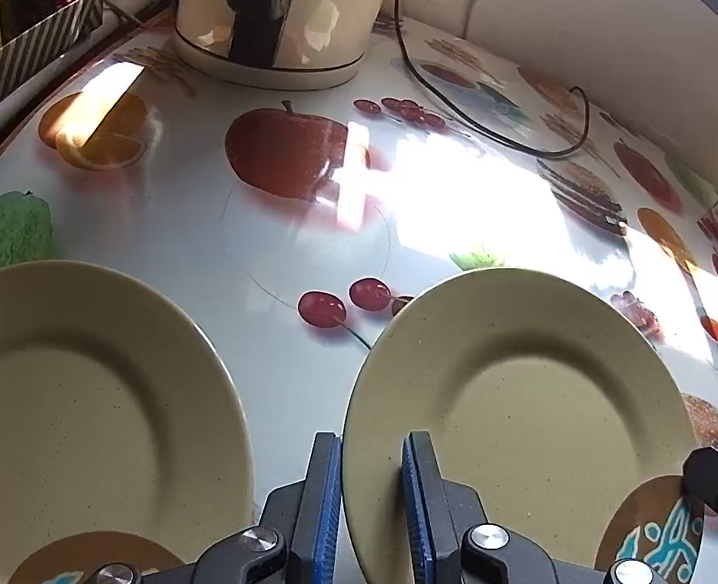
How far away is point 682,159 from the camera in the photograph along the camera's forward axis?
508 millimetres

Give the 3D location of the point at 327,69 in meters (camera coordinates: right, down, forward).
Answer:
(-0.021, -0.148, 0.289)

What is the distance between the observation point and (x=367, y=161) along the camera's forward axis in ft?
0.867

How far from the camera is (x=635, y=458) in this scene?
0.487 ft

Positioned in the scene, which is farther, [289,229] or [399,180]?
[399,180]

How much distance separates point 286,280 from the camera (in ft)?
0.657

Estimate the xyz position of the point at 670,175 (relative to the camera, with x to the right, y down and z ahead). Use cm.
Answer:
(36.3, -14.4, 45.5)

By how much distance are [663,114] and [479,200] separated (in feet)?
1.315

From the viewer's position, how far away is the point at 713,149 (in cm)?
48.6

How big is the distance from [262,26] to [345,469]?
9.69 inches

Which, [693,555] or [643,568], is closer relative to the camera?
[643,568]

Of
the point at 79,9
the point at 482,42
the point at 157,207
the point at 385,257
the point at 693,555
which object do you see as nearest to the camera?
the point at 693,555

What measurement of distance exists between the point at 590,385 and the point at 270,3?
21.9 cm

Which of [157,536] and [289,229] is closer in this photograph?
[157,536]

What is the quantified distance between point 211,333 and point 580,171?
0.323 meters

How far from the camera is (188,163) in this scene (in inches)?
8.78

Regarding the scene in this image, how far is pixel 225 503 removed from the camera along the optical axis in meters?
0.127

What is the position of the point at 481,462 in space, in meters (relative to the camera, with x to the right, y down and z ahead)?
(0.037, 0.051, 0.133)

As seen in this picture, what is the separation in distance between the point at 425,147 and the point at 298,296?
0.149 metres

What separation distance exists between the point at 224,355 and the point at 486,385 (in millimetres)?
96

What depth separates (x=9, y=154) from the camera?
0.631 feet

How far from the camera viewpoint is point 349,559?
0.470 feet

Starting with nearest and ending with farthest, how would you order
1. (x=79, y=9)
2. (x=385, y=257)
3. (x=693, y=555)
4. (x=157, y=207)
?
(x=693, y=555)
(x=157, y=207)
(x=385, y=257)
(x=79, y=9)
